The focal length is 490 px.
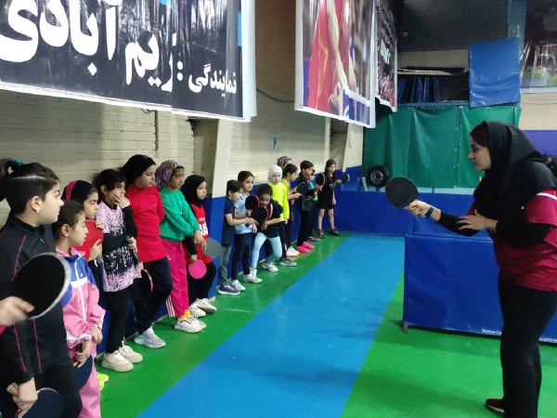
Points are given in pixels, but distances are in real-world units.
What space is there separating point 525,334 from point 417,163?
11.4 metres

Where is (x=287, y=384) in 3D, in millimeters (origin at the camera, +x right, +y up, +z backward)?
(63, -1303, -3669)

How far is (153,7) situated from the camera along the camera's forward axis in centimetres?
302

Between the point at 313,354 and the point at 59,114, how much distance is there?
2821mm

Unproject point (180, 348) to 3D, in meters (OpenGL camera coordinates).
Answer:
(-0.85, -1.21, -4.22)

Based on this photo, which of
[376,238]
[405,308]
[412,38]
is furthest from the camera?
[412,38]

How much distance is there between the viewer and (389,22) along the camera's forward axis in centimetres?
1189

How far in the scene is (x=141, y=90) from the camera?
2.92 metres

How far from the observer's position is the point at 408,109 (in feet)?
44.9

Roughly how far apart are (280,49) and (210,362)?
5.53 m

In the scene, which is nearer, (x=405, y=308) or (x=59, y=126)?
(x=59, y=126)

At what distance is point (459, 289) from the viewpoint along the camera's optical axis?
4.68 m

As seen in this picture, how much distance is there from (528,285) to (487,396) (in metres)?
1.23

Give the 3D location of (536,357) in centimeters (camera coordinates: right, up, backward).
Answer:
(146, -84, -290)

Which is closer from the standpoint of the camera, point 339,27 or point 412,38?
point 339,27

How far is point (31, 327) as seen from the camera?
2162mm

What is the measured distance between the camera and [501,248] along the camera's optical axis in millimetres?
2979

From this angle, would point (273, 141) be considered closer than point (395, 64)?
Yes

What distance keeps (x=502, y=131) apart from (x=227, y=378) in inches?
99.4

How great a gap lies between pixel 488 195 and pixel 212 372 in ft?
7.72

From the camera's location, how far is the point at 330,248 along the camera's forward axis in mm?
8636

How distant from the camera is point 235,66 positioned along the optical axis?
13.7 feet

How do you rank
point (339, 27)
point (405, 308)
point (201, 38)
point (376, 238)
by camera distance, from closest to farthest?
1. point (201, 38)
2. point (405, 308)
3. point (339, 27)
4. point (376, 238)
